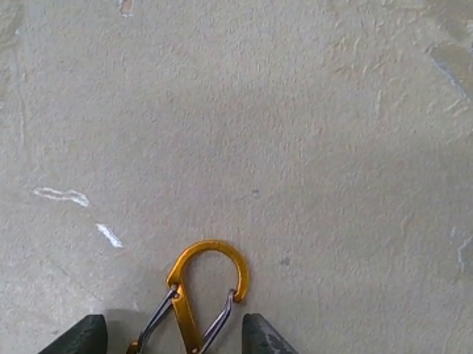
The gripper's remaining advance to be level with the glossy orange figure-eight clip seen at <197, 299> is 0.9 cm.
